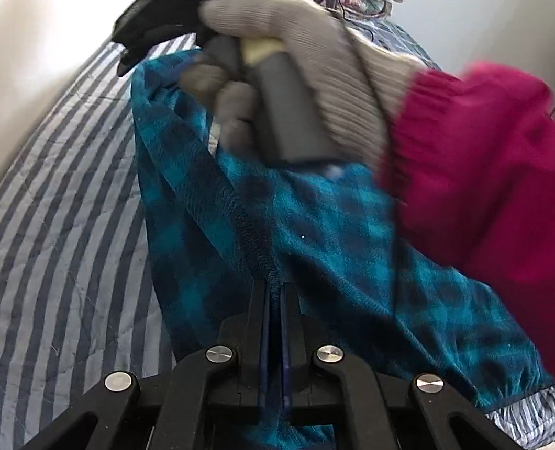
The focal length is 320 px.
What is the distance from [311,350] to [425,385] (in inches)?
1.34

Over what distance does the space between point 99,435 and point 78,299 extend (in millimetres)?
209

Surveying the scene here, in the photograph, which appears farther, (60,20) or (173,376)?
(60,20)

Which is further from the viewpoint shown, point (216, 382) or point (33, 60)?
point (33, 60)

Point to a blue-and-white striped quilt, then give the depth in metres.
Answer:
(35, 244), 0.227 metres

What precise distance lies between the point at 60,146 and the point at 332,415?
0.36 meters

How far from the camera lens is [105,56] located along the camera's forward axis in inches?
16.22

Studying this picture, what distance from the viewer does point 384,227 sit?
0.35 m

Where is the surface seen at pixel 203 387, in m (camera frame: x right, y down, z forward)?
(-0.017, 0.039, 0.069)

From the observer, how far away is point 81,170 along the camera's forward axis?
285 millimetres

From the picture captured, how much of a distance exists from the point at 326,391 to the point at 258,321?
0.03 meters

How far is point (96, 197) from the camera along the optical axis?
276mm

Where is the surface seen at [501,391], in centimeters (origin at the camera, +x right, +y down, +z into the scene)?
(25.0, 19.0, 25.9)

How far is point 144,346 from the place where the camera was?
0.22 m

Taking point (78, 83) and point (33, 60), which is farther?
point (78, 83)

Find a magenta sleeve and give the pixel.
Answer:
[532,203]

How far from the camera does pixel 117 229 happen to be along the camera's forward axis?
0.873 ft

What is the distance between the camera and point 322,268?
0.926 ft

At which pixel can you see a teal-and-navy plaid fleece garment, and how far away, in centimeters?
(313, 244), 30.4 centimeters

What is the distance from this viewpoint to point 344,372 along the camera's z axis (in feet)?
0.25
